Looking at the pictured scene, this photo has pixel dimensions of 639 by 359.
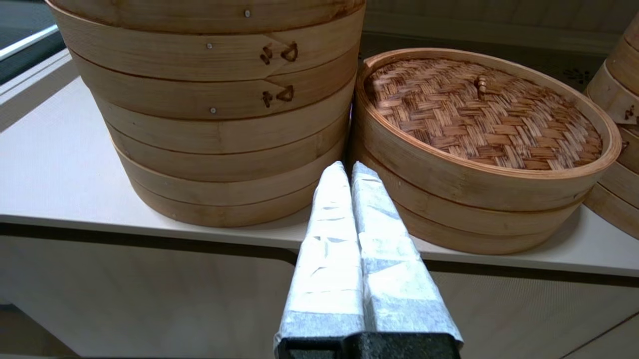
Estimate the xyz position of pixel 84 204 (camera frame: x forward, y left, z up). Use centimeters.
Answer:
(34.2, 25.3, -2.5)

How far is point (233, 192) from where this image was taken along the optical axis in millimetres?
303

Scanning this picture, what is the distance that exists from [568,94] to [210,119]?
1.289 ft

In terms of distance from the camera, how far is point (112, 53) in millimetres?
218

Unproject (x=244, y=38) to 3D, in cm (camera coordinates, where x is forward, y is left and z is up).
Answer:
(20.9, 5.0, 9.3)

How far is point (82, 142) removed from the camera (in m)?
0.40

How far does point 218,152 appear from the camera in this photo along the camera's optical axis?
0.27m

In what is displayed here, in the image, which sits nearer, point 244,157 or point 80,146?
point 244,157

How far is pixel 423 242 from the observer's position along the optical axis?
346 mm

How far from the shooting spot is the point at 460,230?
317 millimetres

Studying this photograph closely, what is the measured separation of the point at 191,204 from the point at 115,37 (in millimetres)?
158

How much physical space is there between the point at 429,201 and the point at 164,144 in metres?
0.24

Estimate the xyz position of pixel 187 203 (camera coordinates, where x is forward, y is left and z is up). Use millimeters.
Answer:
(314, 130, -22)

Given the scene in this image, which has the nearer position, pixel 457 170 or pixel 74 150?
pixel 457 170

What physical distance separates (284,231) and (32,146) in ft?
1.10

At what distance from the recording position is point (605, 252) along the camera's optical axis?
1.141 ft

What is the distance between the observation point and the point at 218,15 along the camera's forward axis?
0.656 feet

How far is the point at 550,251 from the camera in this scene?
347 millimetres

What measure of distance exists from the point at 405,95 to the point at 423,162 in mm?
109

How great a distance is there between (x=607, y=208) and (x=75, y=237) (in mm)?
600
